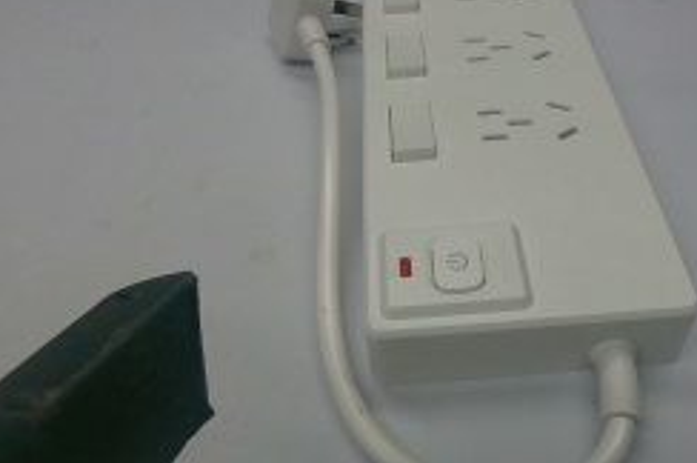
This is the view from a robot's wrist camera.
> Could the gripper sweep through the whole left half of the photo and hit the power button at pixel (x=458, y=275)?
no
> If air were blown at the white power strip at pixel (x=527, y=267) from the outside inward toward the photo's middle, which way would the white power strip be pushed, right or left?
left
